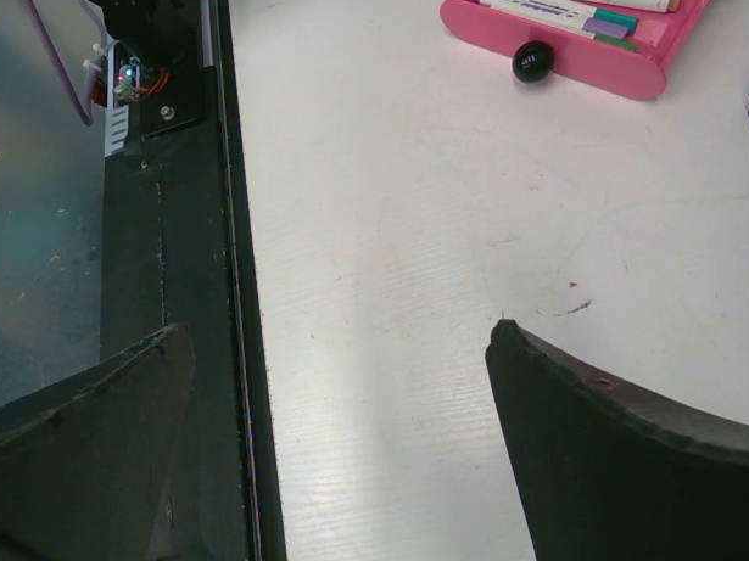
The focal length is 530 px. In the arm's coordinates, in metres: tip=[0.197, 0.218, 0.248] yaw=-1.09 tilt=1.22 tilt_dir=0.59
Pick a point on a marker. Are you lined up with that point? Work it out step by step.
Marker: pixel (660, 1)
Going straight down, the gripper lands at: (443, 403)
Error right in the picture ~ 0.178 m
Error up in the picture ~ 0.276 m
Picture right, in the arm's axes = (cos(yaw), sin(yaw)) = (cos(-1.09), sin(-1.09)) = (0.462, -0.887)
Picture up, in the arm's axes = (-sin(yaw), cos(yaw)) = (0.887, 0.462)
Move = error right * picture right + error up * picture up = 0.178 * (0.462, -0.887) + 0.276 * (0.887, 0.462) = (0.327, -0.030) m
Target = tip + move = (0.197, 0.218) + (0.327, -0.030) = (0.524, 0.188) m
Distance to move = sqrt(0.327**2 + (-0.030)**2) = 0.328 m
Lined up (within 0.02 m)? 0.328 >= 0.02, so no
